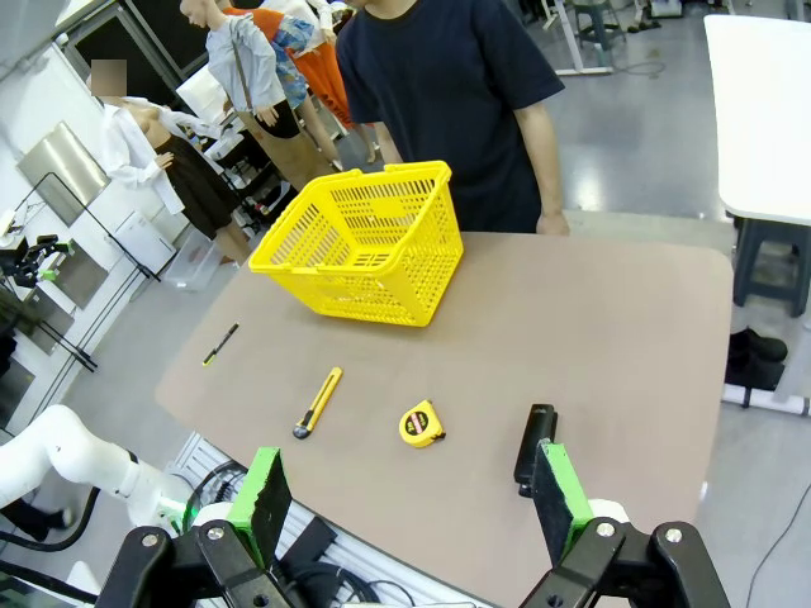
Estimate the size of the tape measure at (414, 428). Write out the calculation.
Actual span: about 6.3 cm
Endpoints: (400, 437), (438, 416)
Span in the image = sqrt((438 - 400)^2 + (437 - 416)^2) = 43 px
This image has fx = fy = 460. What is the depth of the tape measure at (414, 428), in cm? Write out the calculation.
Depth = focal length * actual span / span in the image = 460 * 6.3 / 43 = 67.4 cm
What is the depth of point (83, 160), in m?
3.180
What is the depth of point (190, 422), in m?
0.929
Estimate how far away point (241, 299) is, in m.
1.151
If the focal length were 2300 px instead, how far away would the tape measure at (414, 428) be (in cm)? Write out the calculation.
Depth = focal length * actual span / span in the image = 2300 * 6.3 / 43 = 337.0 cm
